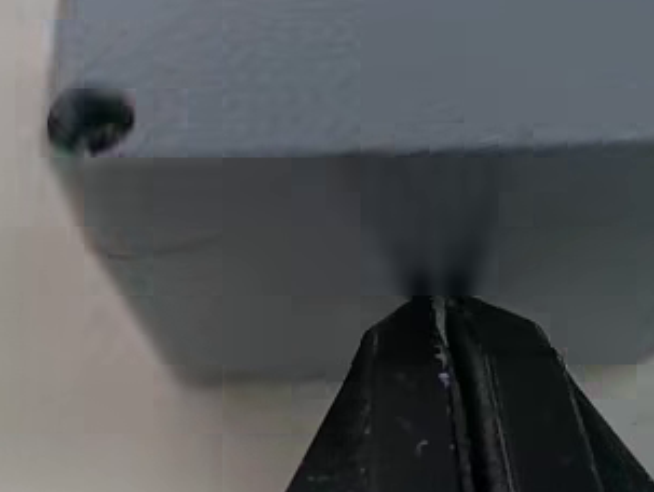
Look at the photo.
the surface at [380, 462] vs the surface at [534, 257], which is further away
Tell me briefly. Answer: It's the surface at [534, 257].
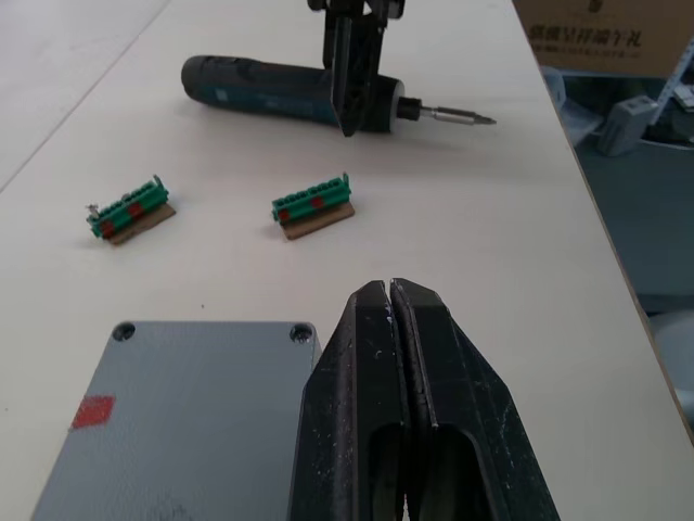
the surface at [333, 81] vs the surface at [277, 416], which is further away
Tell me briefly. Answer: It's the surface at [333, 81].
